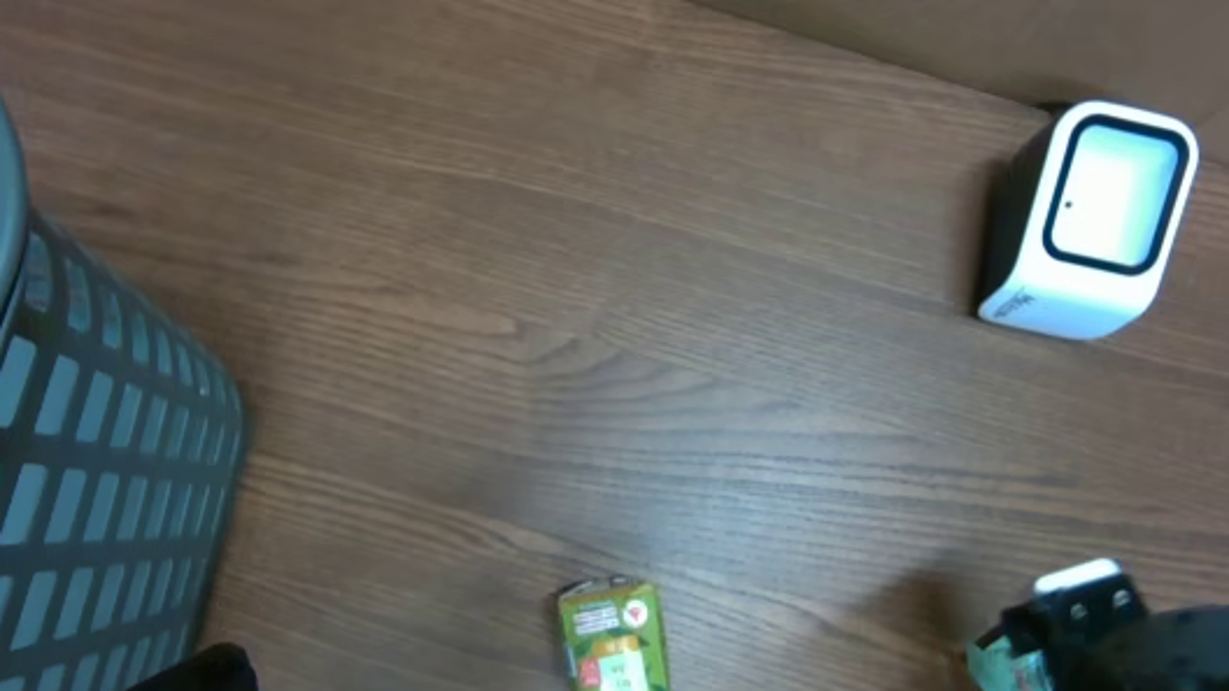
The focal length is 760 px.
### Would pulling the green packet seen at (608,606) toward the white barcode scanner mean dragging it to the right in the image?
yes

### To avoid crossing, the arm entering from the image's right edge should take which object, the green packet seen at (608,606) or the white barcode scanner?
the white barcode scanner

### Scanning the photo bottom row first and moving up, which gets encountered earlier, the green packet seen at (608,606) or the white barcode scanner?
the green packet

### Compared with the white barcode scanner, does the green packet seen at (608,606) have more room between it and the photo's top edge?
yes

